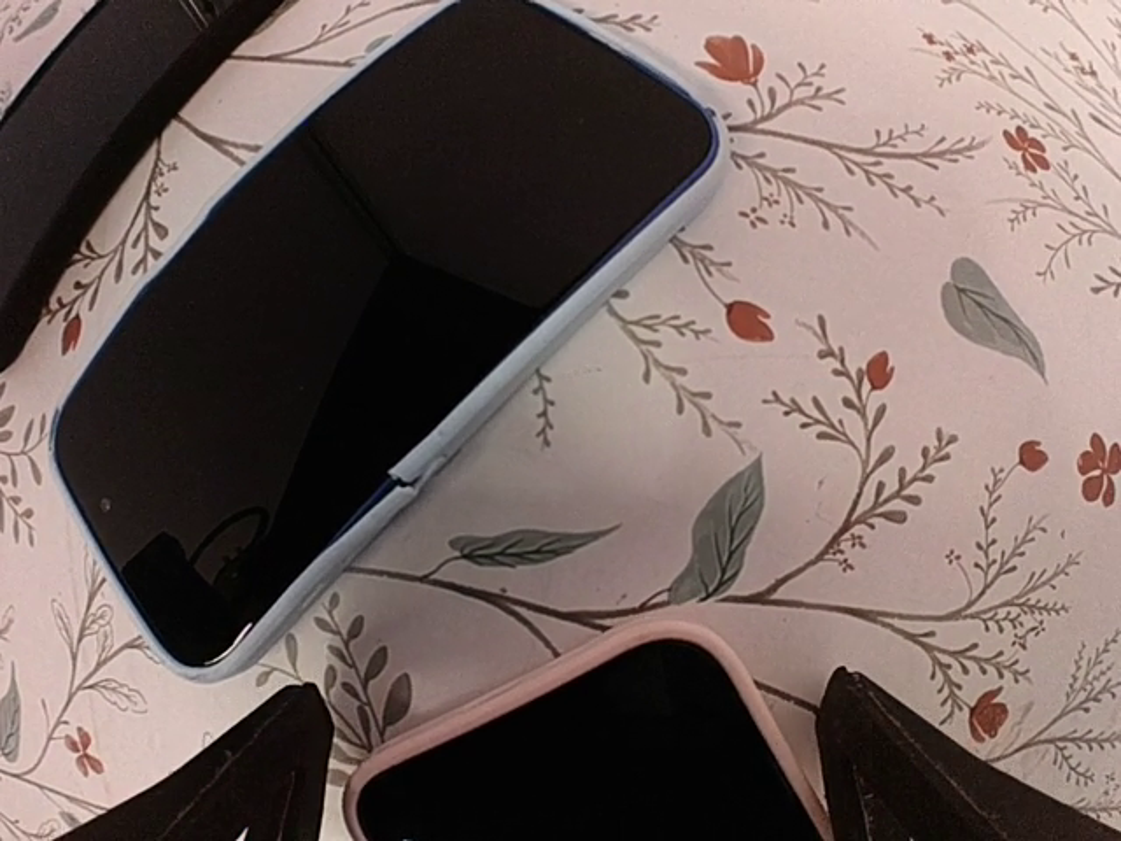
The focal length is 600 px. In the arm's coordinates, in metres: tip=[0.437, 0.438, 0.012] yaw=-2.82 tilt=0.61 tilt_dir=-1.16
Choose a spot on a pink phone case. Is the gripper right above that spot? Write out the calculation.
Pink phone case: pixel (500, 701)
Going straight down, the gripper lands at: (571, 724)
Offset right in the image ≈ -0.012 m
Offset up in the image ≈ 0.004 m
Image right, in the arm's axes = (cos(yaw), sin(yaw)) = (cos(-2.82), sin(-2.82)) = (-0.949, -0.316)
Image up, in the arm's axes = (-sin(yaw), cos(yaw)) = (0.316, -0.949)
Move = offset right × image right + offset up × image up = -0.012 × (-0.949, -0.316) + 0.004 × (0.316, -0.949) = (0.013, 0.000) m
New position = tip + move = (0.437, 0.438) + (0.013, 0.000) = (0.450, 0.438) m
Length of the move = √(0.013² + 0.000²) = 0.013 m
Lined up (within 0.02 m)? 0.013 < 0.02, so yes
